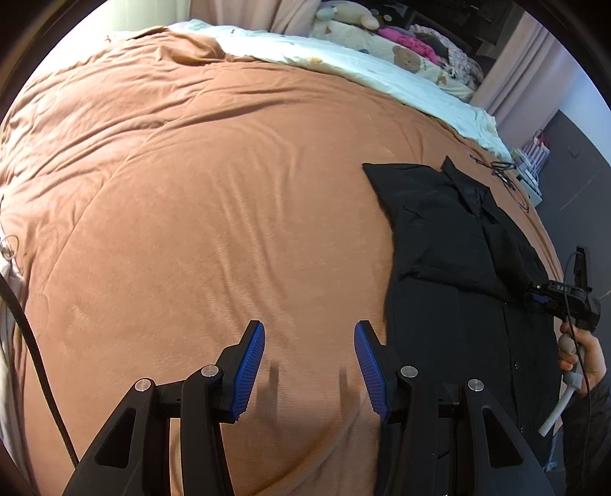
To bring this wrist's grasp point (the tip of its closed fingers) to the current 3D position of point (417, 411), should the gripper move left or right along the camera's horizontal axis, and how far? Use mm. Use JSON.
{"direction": "right", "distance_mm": 32}

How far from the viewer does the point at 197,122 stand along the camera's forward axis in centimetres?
30.5

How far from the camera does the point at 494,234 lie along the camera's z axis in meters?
0.351

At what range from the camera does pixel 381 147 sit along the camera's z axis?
1.315ft

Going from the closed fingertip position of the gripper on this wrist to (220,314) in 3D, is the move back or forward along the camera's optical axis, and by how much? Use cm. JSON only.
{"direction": "forward", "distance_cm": 5.1}

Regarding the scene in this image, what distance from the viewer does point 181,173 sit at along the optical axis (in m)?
0.244

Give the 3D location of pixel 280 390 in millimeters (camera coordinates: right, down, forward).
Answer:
(-20, 95, 158)

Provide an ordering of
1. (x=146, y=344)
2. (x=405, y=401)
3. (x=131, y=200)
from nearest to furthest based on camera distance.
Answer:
(x=405, y=401)
(x=146, y=344)
(x=131, y=200)

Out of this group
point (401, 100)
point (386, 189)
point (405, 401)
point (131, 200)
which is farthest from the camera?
point (401, 100)

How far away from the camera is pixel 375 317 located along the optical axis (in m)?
0.218

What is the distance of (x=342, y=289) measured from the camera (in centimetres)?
22.6

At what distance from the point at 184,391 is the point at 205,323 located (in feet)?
0.396

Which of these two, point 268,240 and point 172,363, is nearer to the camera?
point 172,363

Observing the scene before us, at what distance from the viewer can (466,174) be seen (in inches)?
18.77

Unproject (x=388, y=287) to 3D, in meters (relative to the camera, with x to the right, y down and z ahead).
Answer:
(0.083, 0.025, 0.232)

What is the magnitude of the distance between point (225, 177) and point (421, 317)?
27.0cm

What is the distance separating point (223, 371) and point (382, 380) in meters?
0.056

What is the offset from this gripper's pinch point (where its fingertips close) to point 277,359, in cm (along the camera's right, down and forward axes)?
(-2.3, 4.0, 4.2)

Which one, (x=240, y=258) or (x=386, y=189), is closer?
(x=240, y=258)

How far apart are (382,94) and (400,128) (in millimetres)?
229

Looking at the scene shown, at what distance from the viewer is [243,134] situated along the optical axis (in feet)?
1.021

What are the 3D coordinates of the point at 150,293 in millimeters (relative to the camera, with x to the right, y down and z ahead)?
(-135, 26, 170)

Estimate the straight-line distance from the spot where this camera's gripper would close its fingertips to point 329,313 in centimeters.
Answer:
8.1

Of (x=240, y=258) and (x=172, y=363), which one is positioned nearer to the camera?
(x=172, y=363)

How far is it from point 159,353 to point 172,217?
0.449 feet

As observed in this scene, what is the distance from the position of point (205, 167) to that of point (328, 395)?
0.282 metres

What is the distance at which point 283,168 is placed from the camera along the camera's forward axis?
29.3 cm
